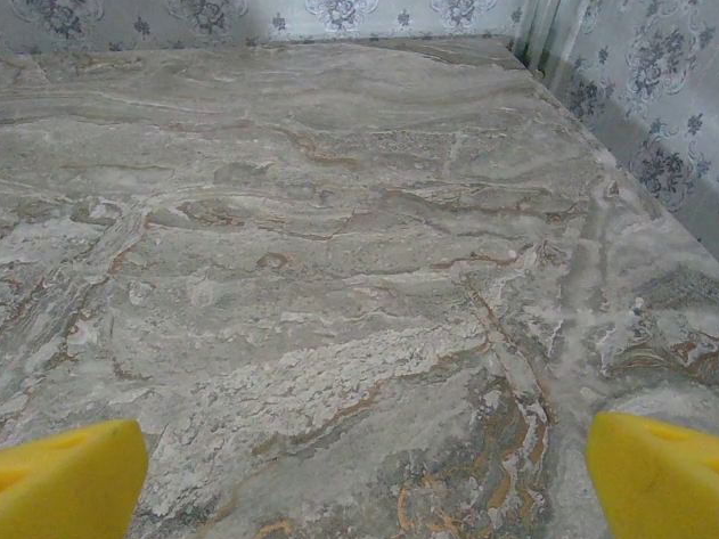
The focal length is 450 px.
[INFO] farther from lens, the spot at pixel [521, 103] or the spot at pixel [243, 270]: The spot at pixel [521, 103]
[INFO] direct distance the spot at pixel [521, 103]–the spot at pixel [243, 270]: 10.2 in
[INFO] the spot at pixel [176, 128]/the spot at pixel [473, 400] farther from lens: The spot at pixel [176, 128]
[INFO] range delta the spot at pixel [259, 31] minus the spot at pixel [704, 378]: 8.3 in
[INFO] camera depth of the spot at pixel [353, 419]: 6.7 in
